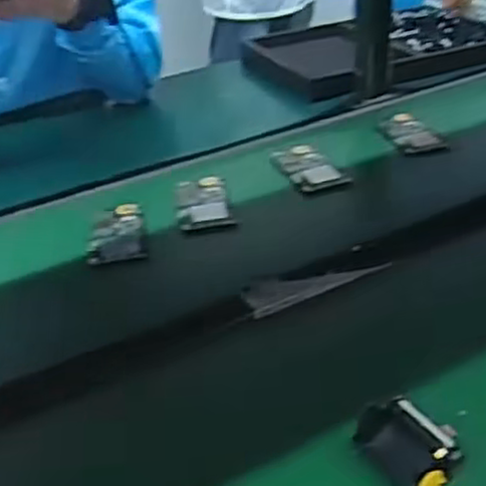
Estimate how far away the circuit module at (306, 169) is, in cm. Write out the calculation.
Edge pixels: (270, 156), (351, 181)
True span ≈ 11.4 cm
Apparent span = √((351 − 270)² + (181 − 156)²) = 85 px
Focal length ≈ 740 px
Depth = focal length × true span / apparent span = 740 × 11.4 / 85 = 99.2 cm
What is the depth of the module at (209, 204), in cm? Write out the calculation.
Edge pixels: (176, 209), (229, 200)
True span ≈ 6.8 cm
Apparent span = √((229 − 176)² + (209 − 200)²) = 54 px
Depth = focal length × true span / apparent span = 740 × 6.8 / 54 = 93.2 cm
